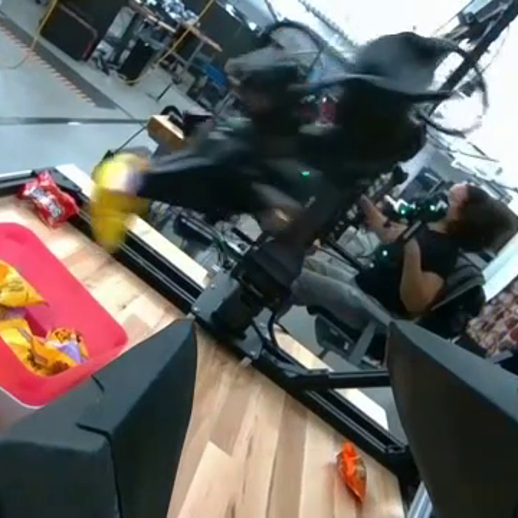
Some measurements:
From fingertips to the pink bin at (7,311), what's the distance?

roughly 437 mm

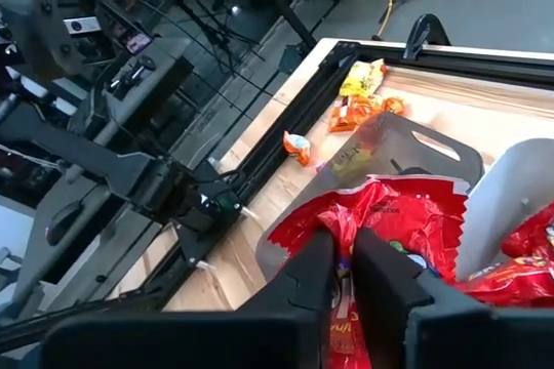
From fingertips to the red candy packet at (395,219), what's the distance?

roughly 30 mm

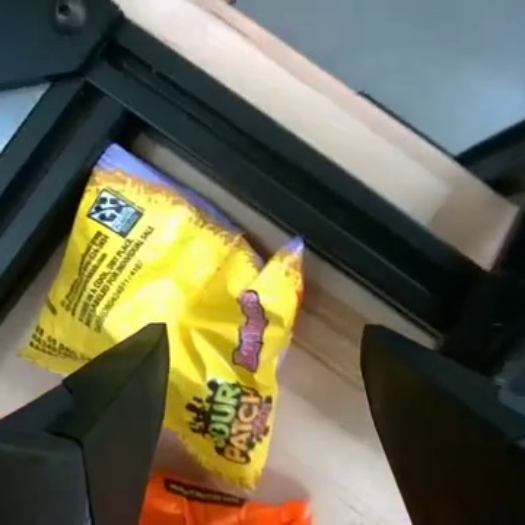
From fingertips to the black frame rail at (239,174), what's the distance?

roughly 47 mm

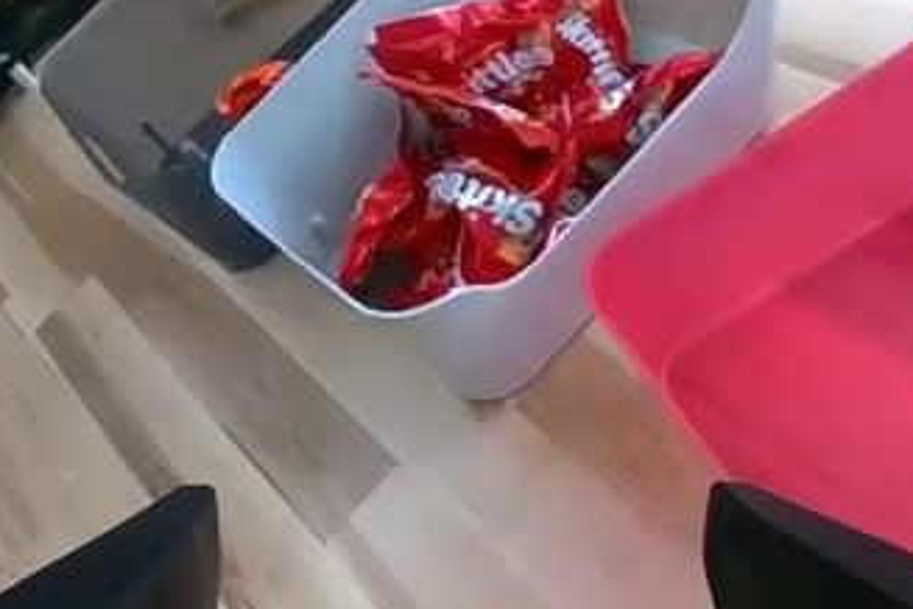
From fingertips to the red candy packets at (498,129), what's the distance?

roughly 246 mm

